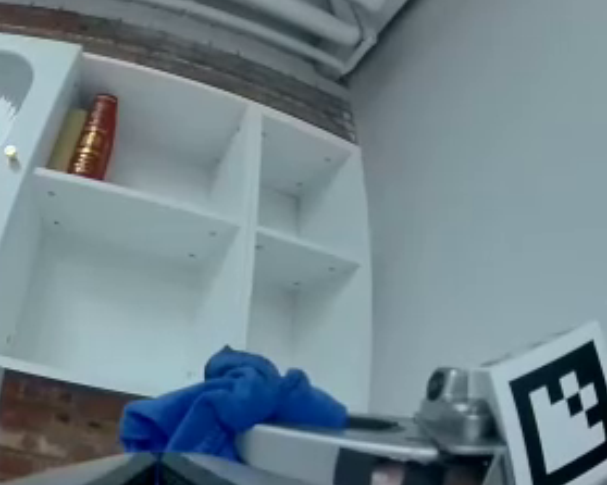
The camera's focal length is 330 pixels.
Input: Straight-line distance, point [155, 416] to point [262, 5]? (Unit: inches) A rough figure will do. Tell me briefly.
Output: The distance is about 52 in.
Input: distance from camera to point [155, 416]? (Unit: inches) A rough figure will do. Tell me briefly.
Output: Maybe 6 in.
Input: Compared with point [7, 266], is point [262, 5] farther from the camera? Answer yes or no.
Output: yes
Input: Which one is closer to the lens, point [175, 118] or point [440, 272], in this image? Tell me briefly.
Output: Point [175, 118].
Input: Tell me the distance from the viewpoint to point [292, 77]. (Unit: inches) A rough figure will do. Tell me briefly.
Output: Depth: 57 in.
